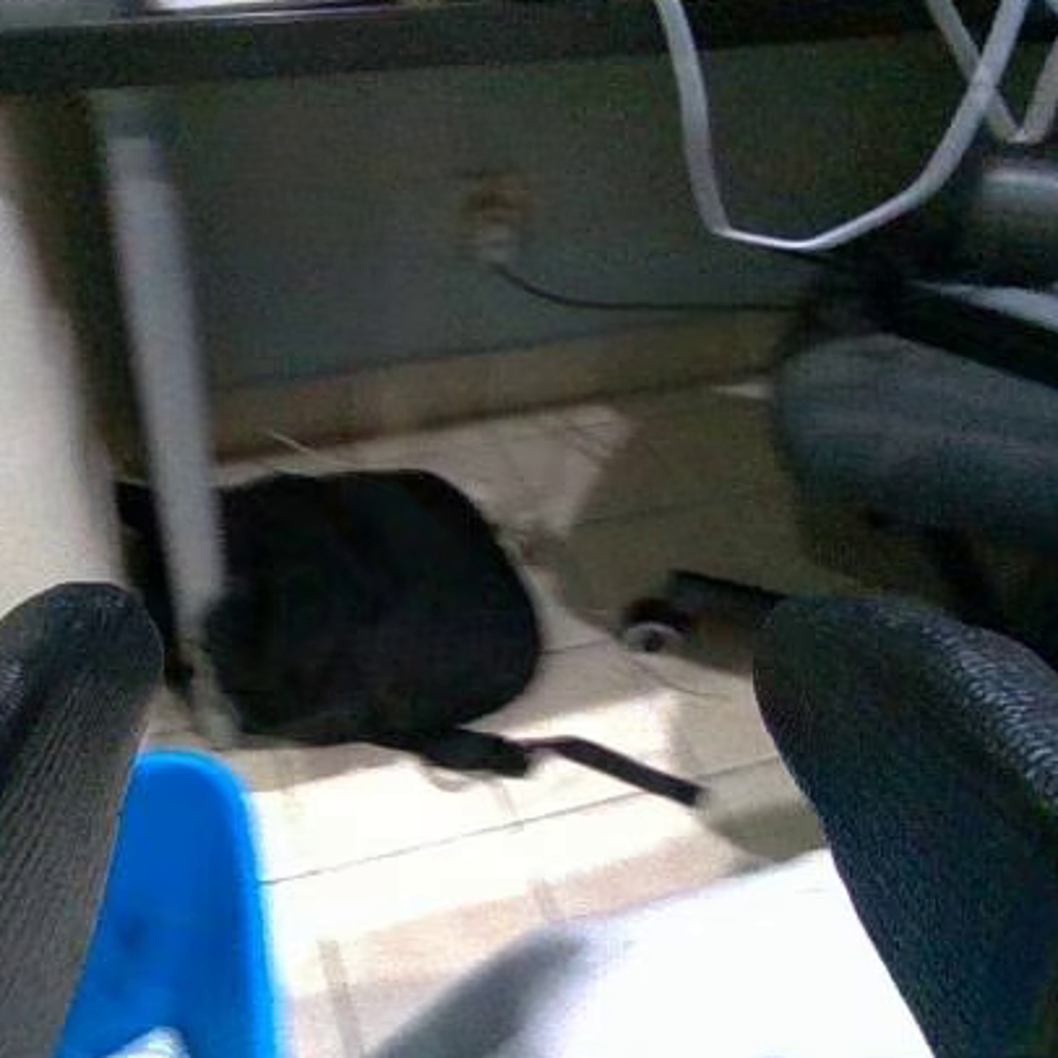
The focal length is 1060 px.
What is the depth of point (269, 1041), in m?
0.465
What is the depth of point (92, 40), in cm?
51.8
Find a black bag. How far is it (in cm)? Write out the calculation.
Location: (347, 595)
Edges: (442, 765), (479, 515)
Apparent size = √((479 - 442)² + (765 - 515)²) = 253 px
Actual size ≈ 24.3 cm
Distance from the camera = focal length · actual size / apparent size = 1060 · 24.3 / 253 = 101.8 cm
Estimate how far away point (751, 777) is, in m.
0.939
